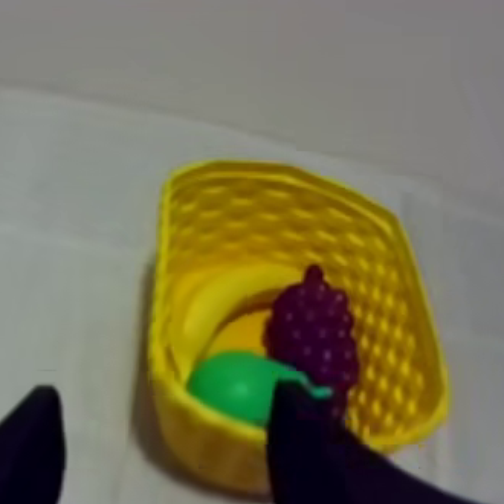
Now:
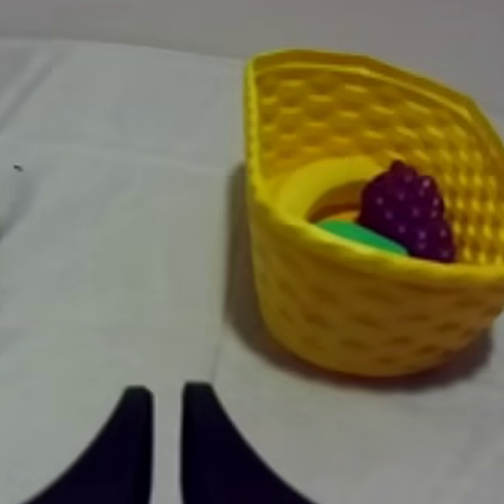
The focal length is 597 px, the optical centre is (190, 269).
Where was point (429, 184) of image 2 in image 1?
[342, 298]
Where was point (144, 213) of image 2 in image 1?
[60, 309]
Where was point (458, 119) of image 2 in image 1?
[380, 232]
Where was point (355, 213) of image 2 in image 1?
[267, 314]
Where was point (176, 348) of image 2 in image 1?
[83, 463]
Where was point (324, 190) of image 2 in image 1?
[236, 299]
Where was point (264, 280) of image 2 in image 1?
[164, 418]
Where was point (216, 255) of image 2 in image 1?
[126, 361]
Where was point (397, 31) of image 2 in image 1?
[336, 97]
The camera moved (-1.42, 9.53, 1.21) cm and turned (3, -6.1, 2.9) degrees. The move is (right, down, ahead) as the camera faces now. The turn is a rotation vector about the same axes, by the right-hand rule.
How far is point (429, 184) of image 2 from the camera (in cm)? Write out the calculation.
Same point in image 1: (342, 298)
Lens distortion: too large to triangulate
Depth by eye ≈ 38.1 cm
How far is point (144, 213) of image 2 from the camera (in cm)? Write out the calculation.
Same point in image 1: (60, 309)
Lens distortion: small
With the camera's turn undone = (60, 309) rotated by (-3, 6.1, -2.9) degrees = (128, 344)
Parallax in y = 344 − 213 = 131 px
Pixels from centre = 344 − 269 = 75 px
Depth = (focal length × move down − pixels from centre × move ahead) / parallax = (597 × 9.53 − 75 × 1.21) / 131 = (5689.41 − 90.75) / 131 = 5598.66 / 131 = 42.7 cm
